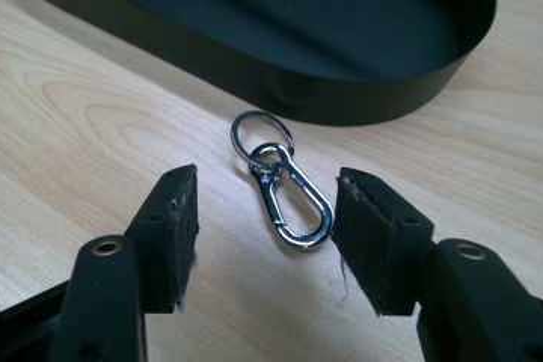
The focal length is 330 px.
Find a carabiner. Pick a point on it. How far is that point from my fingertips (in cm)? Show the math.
Where the fingertips would meet: at (266, 199), depth ≈ 11.2 cm
Carabiner: at (303, 243), depth ≈ 12.3 cm
Forward = object depth - fingertip depth = 12.3 - 11.2 = 1.1 cm
Right of the fingertips ≈ 1.5 cm
Down from the fingertips ≈ 1.7 cm
Straight-line distance = √(forward² + right² + down²) = √(1.1² + 1.5² + 1.7²) = 2.5 cm
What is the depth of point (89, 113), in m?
0.157
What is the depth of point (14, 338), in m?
0.061
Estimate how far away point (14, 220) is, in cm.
13.1
